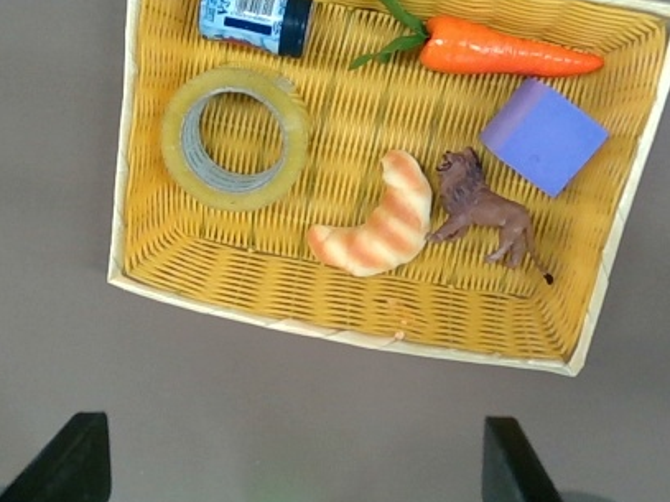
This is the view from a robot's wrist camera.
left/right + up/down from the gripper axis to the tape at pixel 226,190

7.9 cm left, 2.8 cm up.

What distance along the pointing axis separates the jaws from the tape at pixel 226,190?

34.4 cm.

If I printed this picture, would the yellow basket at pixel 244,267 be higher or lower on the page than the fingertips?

Higher.

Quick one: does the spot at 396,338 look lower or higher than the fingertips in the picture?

Higher.

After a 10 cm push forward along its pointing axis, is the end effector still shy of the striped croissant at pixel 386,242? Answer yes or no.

Yes.

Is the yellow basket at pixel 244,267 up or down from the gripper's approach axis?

Down.

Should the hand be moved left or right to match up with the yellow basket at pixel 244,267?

Left.

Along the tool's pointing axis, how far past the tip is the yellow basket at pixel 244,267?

37.8 cm.

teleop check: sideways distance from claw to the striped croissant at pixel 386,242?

4.7 cm right.

